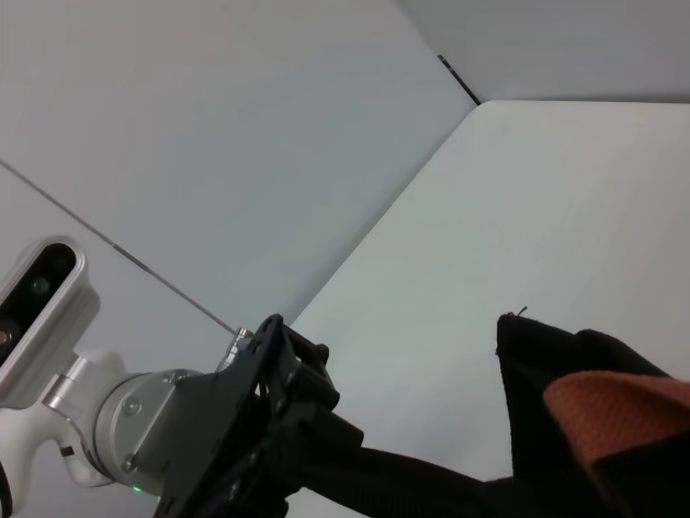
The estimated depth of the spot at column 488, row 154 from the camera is 0.711 m.
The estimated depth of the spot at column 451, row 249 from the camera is 0.644 m.
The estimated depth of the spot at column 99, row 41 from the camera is 0.657 m.
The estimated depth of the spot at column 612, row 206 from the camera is 0.519 m.
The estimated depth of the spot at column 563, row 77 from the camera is 0.652 m.
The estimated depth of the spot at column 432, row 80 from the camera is 0.802 m.
